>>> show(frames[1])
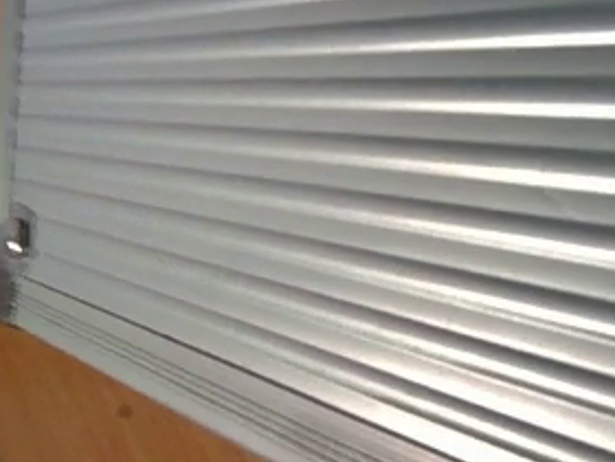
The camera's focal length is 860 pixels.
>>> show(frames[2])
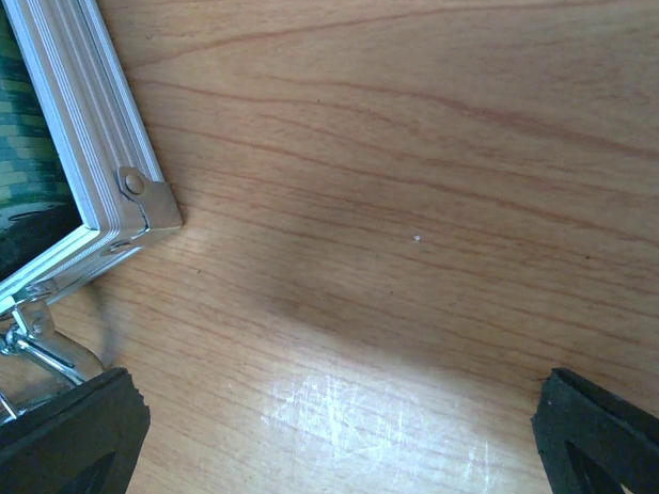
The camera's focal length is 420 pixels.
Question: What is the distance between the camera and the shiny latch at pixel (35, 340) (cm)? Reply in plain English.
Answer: Estimated at 12.8 cm.

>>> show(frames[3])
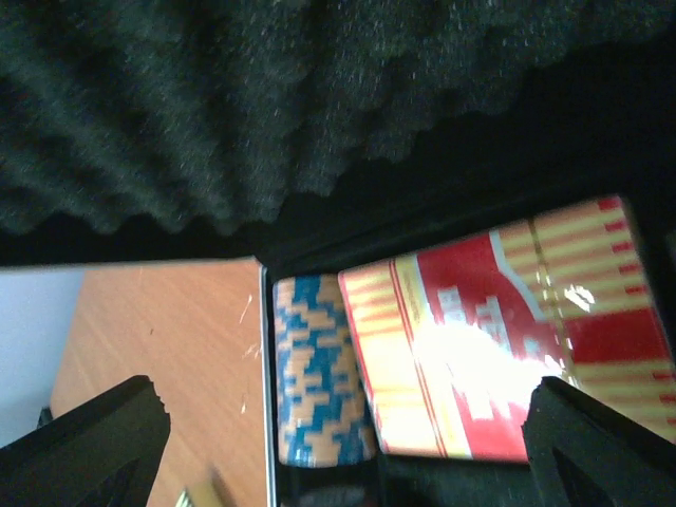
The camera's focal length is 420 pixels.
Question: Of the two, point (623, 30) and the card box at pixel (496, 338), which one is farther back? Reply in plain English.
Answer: It's the card box at pixel (496, 338).

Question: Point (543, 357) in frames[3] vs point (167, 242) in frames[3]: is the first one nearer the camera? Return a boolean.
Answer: true

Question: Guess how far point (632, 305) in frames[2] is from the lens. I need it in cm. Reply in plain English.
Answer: It's 9.0 cm away.

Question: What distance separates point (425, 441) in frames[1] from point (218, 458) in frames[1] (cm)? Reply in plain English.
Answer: About 13.9 cm, straight-line.

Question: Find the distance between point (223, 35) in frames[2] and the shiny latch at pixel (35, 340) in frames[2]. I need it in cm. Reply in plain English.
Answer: roughly 10.9 cm

